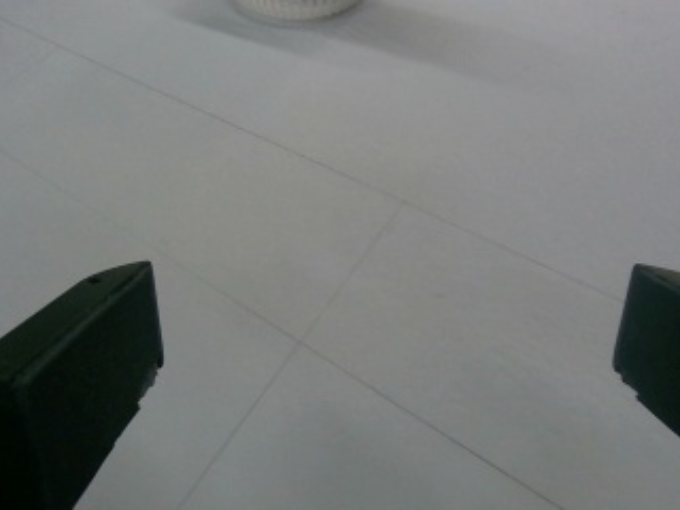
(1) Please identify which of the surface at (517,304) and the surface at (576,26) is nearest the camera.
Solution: surface at (517,304)
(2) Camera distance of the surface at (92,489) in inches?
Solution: 7.4
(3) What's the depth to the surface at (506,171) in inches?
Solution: 9.8
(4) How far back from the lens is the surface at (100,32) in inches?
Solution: 14.1
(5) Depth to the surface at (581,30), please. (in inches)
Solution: 12.0
